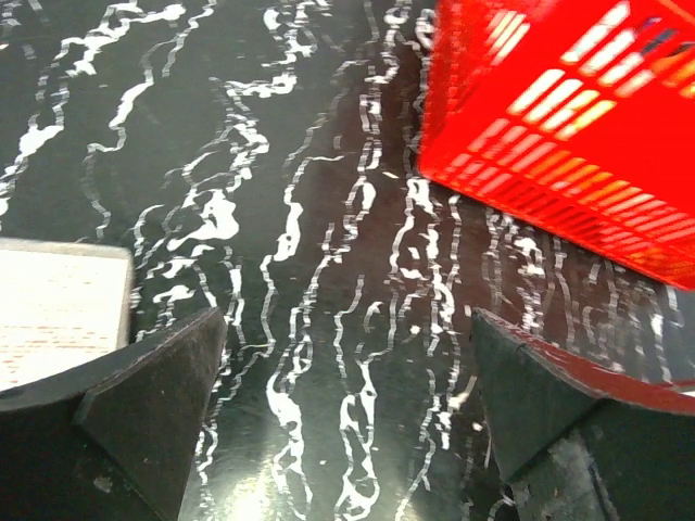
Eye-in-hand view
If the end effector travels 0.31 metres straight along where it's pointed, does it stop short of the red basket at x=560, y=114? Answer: Nope.
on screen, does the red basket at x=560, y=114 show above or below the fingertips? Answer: Above.
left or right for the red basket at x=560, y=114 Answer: Right.
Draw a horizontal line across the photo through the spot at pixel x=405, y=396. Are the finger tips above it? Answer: Yep.
